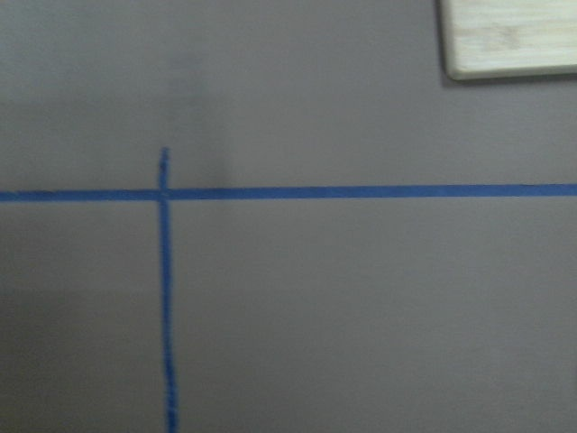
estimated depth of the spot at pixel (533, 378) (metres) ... 0.346
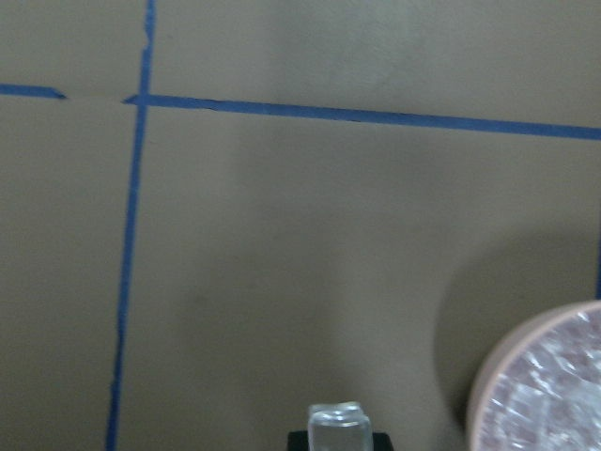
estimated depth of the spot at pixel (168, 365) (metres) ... 0.387
